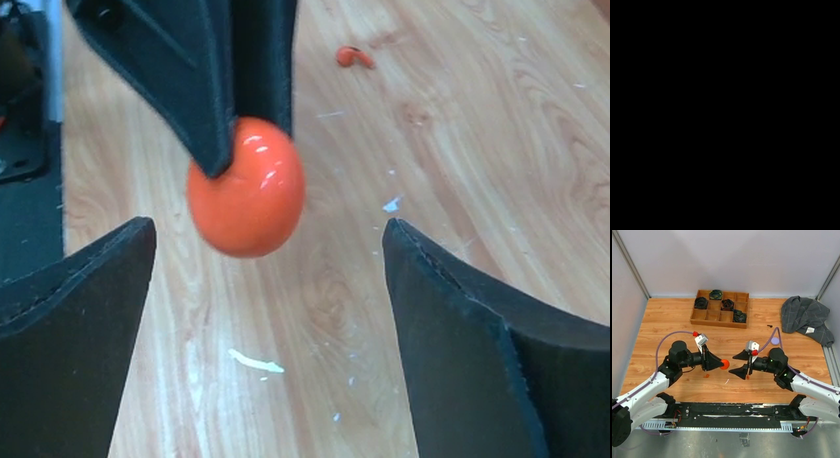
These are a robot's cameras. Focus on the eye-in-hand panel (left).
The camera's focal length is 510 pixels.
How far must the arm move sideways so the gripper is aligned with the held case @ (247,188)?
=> 0.3 inches left
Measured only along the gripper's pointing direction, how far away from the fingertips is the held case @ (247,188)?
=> 0.8 inches
